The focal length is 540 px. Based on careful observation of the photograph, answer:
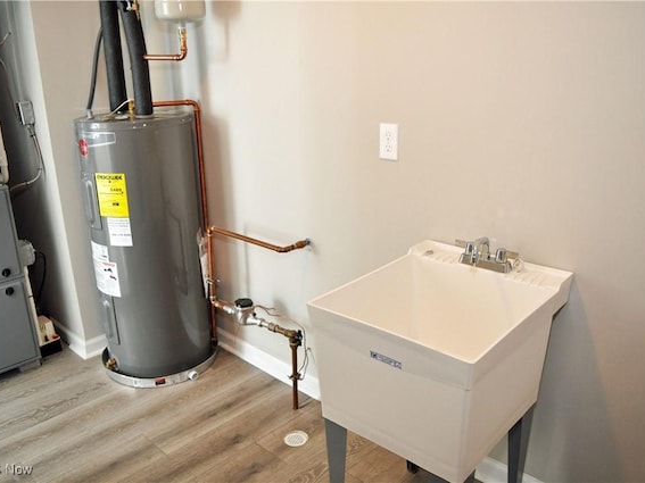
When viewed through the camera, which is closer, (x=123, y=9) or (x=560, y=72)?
(x=560, y=72)

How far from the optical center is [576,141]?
1.32 meters

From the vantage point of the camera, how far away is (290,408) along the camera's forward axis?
2.19m

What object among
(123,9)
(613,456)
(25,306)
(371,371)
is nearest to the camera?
(371,371)

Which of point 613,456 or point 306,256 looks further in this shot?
point 306,256

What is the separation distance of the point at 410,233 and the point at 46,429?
1579mm

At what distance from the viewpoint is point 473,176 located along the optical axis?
5.04 feet

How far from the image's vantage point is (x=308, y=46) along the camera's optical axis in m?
1.82

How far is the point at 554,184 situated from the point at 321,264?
3.06 ft

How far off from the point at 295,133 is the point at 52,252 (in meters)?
1.42

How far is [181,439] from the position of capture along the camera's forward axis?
6.65 ft

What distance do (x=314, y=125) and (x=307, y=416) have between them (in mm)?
1123

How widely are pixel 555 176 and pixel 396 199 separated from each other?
51cm

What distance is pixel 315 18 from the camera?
5.81ft

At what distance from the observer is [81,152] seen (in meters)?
2.11

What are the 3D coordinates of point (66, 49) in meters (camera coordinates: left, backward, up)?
(1.05, -2.25, 0.79)

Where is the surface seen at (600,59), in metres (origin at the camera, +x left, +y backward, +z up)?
(-0.64, -1.24, 0.42)

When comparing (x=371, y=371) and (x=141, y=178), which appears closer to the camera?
(x=371, y=371)

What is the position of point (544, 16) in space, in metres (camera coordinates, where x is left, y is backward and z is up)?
(-0.54, -1.30, 0.54)

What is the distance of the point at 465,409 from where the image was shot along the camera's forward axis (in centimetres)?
109

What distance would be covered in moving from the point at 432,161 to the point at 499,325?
51 centimetres

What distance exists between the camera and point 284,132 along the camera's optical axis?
201cm

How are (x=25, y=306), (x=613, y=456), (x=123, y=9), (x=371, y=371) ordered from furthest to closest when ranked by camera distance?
(x=25, y=306) > (x=123, y=9) > (x=613, y=456) > (x=371, y=371)
